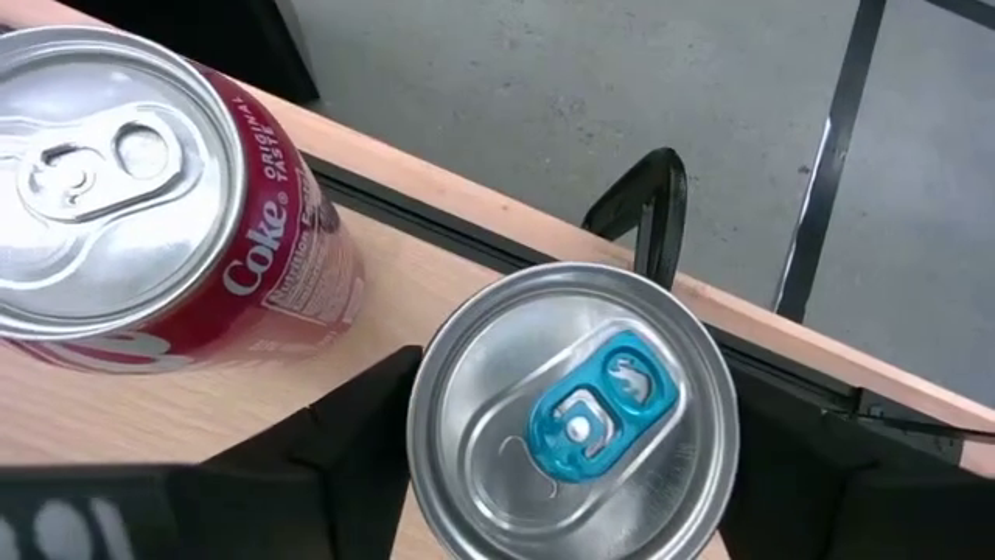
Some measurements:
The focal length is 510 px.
**Question:** Were the photo printed and hung upside down on a wall, which of the blue can located at [576, 419] or the Coke can located at [148, 203] would be seen nearer the floor?
**Answer:** the Coke can

**Question:** Sweeping across the picture rightward, which of the blue can located at [576, 419] or the Coke can located at [148, 203] gets touched last?
**Answer:** the blue can

**Question:** Of the two ends of the x-interval covering the Coke can located at [148, 203] and the blue can located at [576, 419], which, left or right, is set by the Coke can located at [148, 203]?
**Answer:** left

